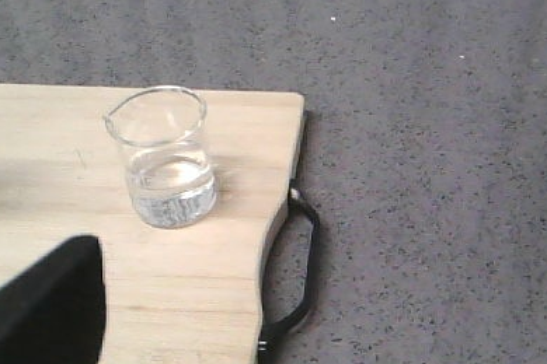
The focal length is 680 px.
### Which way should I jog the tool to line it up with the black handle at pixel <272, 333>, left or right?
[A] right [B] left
[B] left

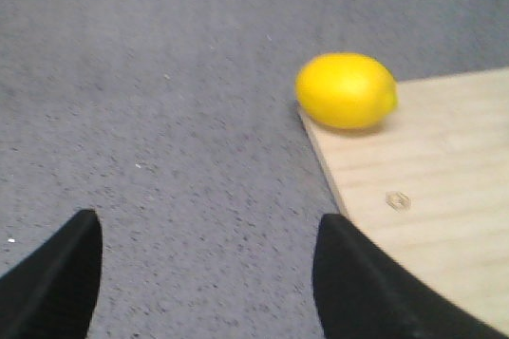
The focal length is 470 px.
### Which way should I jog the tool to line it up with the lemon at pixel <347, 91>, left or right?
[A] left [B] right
[B] right

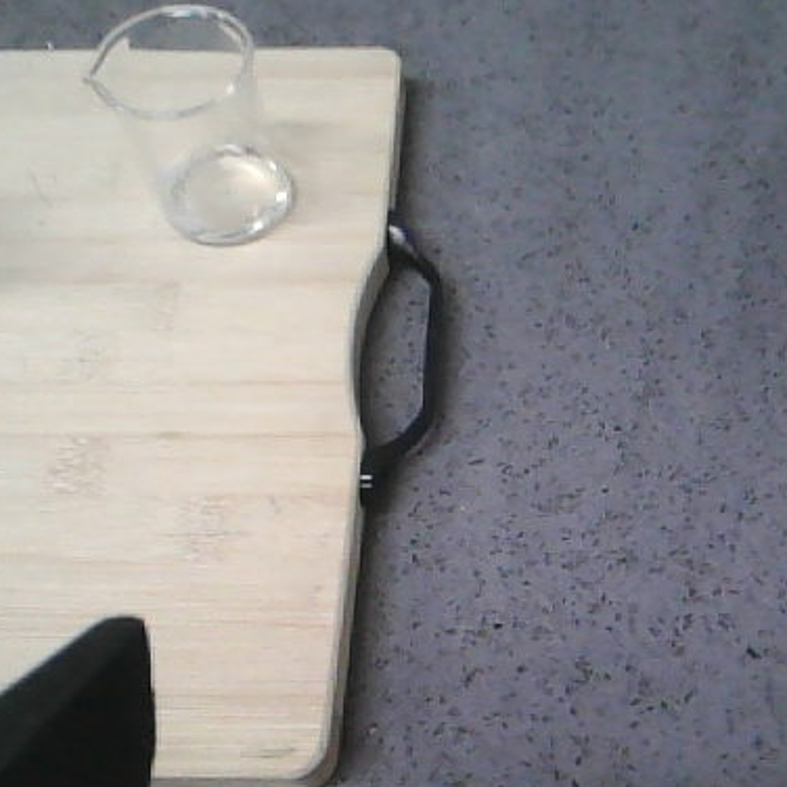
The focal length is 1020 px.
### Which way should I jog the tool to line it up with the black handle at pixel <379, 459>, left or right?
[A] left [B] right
[A] left

